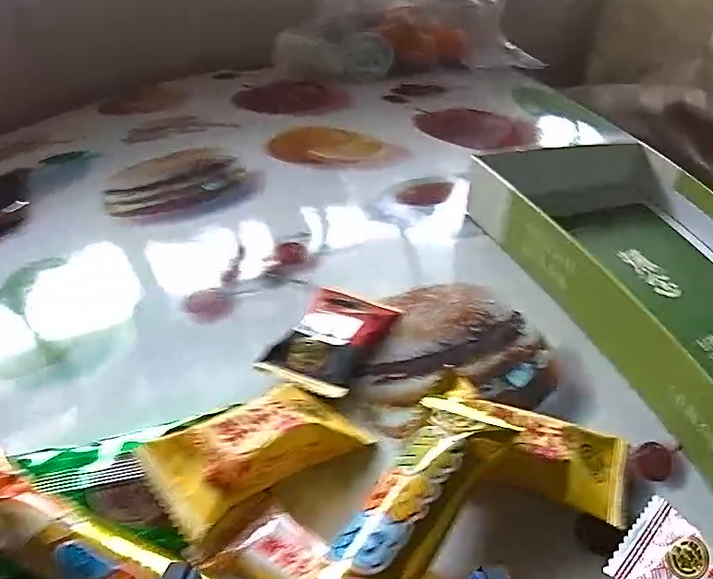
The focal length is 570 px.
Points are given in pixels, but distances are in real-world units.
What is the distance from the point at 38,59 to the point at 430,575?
562 mm

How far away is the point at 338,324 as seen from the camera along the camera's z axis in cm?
23.1

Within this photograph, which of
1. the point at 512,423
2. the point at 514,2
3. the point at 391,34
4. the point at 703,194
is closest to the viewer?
the point at 512,423

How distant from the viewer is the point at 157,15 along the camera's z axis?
0.505 metres

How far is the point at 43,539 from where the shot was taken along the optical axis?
0.439 feet

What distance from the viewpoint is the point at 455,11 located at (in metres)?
0.467

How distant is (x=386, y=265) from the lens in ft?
0.931

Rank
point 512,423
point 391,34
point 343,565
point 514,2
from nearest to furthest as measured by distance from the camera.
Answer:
point 343,565, point 512,423, point 391,34, point 514,2

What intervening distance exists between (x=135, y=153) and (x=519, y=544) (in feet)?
1.193

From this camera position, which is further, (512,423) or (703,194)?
(703,194)

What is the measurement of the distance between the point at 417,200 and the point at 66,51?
0.398 m

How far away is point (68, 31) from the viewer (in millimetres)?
472

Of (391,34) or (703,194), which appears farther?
(391,34)

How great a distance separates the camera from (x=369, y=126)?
0.421 meters

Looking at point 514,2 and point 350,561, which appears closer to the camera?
point 350,561

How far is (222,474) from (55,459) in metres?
0.072

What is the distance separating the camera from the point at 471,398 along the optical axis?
0.643ft

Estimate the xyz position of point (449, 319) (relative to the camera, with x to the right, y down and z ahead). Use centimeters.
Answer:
(4.2, 1.3, 25.5)

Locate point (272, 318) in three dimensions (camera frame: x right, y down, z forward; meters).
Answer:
(-0.037, 0.013, 0.252)

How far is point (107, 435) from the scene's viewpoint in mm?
200

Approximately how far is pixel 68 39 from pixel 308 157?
314mm

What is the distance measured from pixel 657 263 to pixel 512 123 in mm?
192

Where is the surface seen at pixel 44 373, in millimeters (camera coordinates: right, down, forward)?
(-139, 31, 225)
